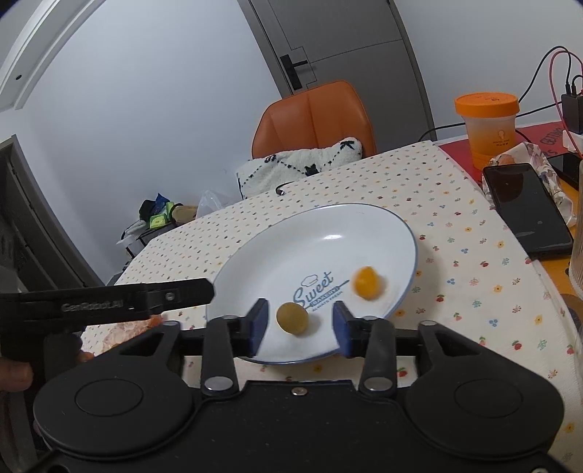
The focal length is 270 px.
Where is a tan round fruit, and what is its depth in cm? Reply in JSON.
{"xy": [292, 317], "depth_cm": 22.1}
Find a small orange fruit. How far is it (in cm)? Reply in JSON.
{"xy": [366, 287], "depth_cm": 22.3}
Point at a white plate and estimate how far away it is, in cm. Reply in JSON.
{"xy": [320, 233], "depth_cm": 31.9}
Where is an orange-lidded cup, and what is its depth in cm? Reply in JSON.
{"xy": [486, 124], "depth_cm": 27.7}
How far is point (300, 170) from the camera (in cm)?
87.3
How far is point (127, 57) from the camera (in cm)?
131.5
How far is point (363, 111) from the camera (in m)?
0.752
